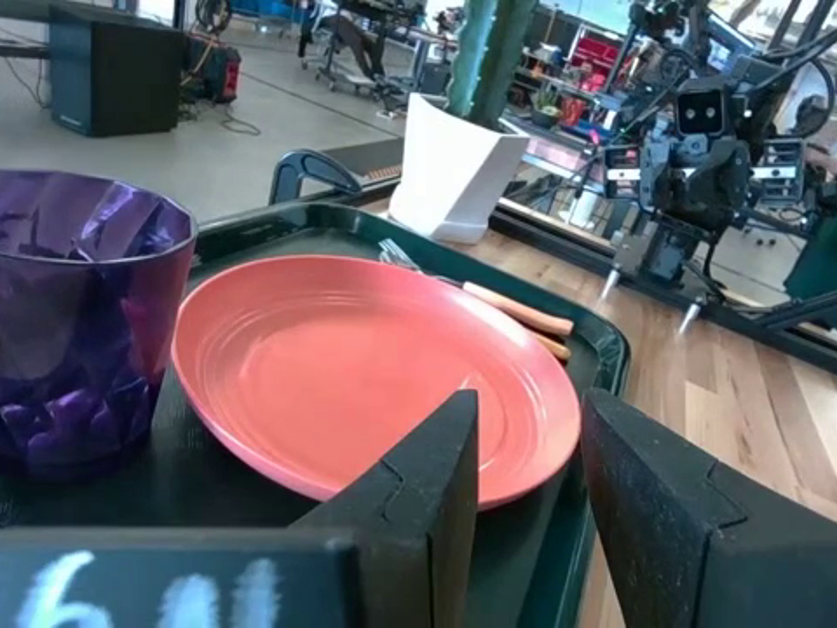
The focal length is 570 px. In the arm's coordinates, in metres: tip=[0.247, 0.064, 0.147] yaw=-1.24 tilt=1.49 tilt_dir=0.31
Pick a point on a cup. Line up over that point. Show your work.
Cup: at (53, 314)
Spot straight below the gripper: below the picture
Offset right in the picture ~ -0.152 m
Offset up in the picture ~ 0.088 m
Picture right, in the arm's axes = (cos(yaw), sin(yaw)) = (cos(-1.24), sin(-1.24)) = (0.325, -0.946)
Picture up, in the arm's axes = (-sin(yaw), cos(yaw)) = (0.946, 0.325)
Move = offset right * picture right + offset up * picture up = -0.152 * (0.325, -0.946) + 0.088 * (0.946, 0.325) = (0.034, 0.172) m
New position = tip + move = (0.247, 0.064) + (0.034, 0.172) = (0.281, 0.236) m
Length of the move = sqrt(0.034**2 + 0.172**2) = 0.175 m
Lined up before the move (within 0.02 m)? 0.175 >= 0.02, so no
